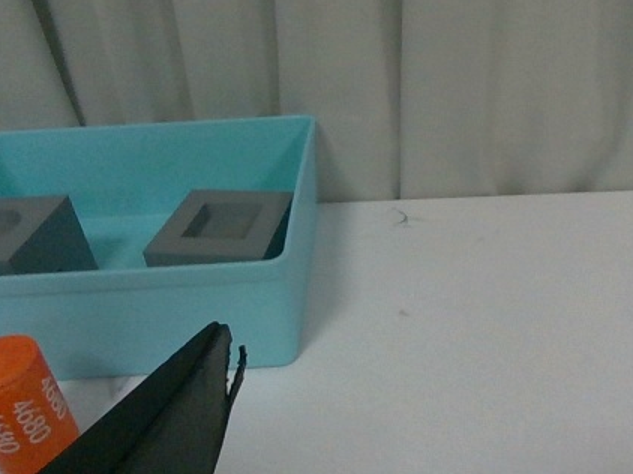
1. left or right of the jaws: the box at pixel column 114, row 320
left
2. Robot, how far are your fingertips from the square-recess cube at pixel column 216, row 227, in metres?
0.396 m
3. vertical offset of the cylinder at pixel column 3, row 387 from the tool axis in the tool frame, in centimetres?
18.6 cm down
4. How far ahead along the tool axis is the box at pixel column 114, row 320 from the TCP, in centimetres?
22.4 cm
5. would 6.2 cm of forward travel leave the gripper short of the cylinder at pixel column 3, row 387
yes
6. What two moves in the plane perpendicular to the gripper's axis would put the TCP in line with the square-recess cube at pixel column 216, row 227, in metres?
0.153 m left, then 0.187 m down
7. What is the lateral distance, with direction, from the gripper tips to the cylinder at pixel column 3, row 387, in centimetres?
22.7 cm left
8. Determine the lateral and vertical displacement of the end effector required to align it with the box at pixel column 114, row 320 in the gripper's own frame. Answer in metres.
0.199 m left, then 0.202 m down
